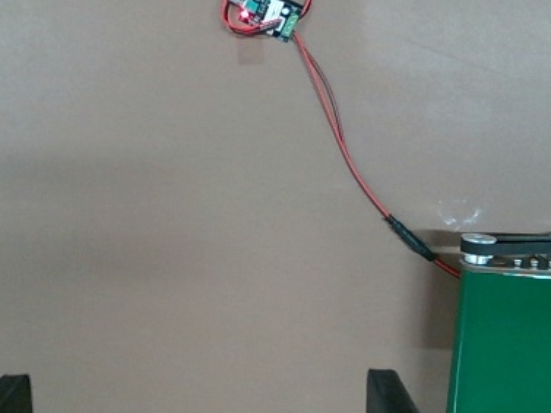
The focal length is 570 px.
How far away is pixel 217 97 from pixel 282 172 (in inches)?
3.67

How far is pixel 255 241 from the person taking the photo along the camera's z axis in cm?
54.4

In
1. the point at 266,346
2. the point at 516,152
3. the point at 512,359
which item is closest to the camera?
the point at 512,359

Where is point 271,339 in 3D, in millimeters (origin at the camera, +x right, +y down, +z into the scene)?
(-5, 129, 563)

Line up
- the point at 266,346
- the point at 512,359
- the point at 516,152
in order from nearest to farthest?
the point at 512,359 < the point at 516,152 < the point at 266,346

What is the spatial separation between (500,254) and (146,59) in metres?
0.351

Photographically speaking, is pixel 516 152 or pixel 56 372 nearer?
pixel 516 152

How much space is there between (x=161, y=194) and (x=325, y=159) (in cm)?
15.8

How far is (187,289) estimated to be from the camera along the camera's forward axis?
0.552 meters

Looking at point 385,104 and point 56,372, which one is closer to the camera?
point 385,104

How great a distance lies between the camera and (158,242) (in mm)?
543

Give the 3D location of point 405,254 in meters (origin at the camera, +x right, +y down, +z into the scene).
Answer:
(0.122, 0.045, 0.548)

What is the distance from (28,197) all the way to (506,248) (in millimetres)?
434

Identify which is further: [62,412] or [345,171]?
[62,412]

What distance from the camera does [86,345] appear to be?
0.562 metres

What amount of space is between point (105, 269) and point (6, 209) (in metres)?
0.113

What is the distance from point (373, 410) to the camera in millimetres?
148

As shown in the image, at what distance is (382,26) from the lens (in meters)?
0.506

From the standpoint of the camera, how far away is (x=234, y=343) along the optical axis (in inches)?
22.19

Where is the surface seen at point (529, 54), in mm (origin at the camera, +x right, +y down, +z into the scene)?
(227, -137, 512)

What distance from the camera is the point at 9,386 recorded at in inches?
5.54

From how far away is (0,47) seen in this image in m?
0.503

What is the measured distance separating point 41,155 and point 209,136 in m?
0.162
